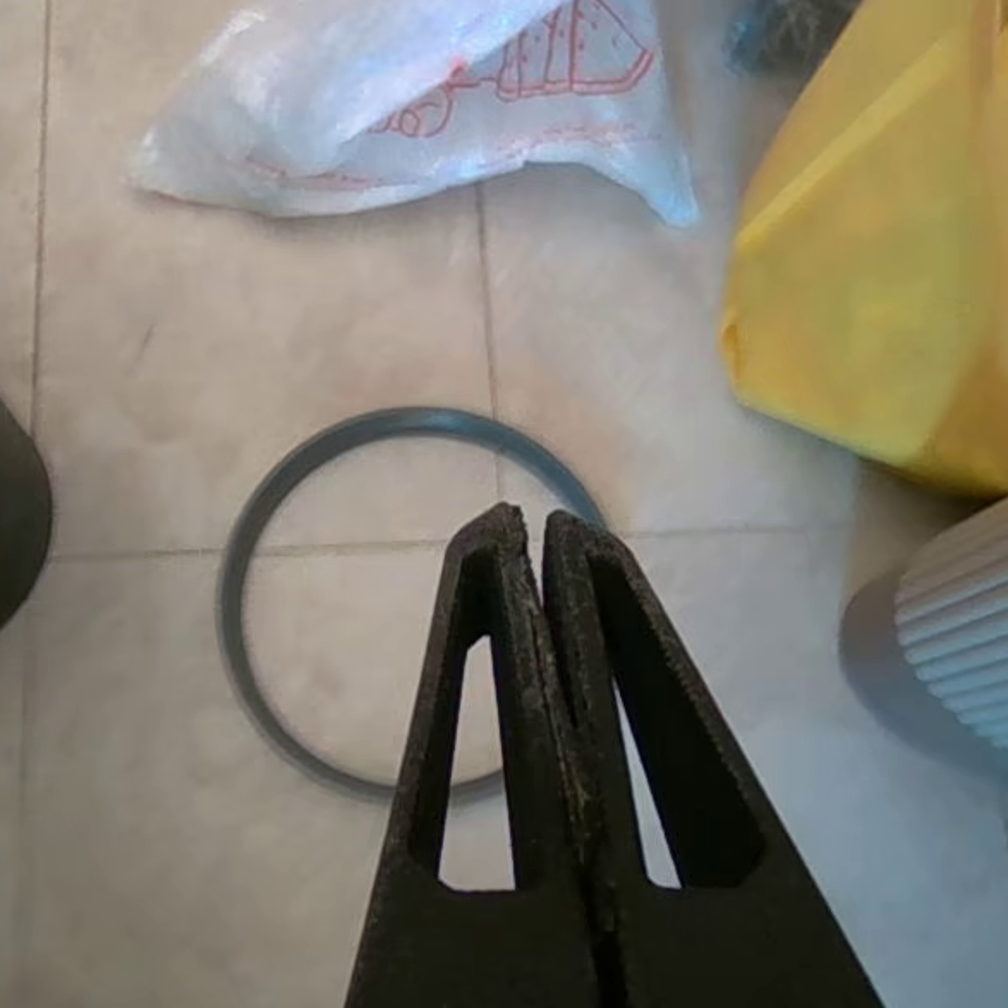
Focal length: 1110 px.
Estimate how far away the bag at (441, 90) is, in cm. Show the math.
True size ≈ 31.4 cm
Edge pixels: (181, 85), (668, 96)
Apparent size = √((668 − 181)² + (96 − 85)²) = 487 px
Depth = focal length × true size / apparent size = 1110 × 31.4 / 487 = 71.6 cm
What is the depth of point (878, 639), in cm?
64.5
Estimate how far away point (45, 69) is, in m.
0.763
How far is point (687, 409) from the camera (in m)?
0.732
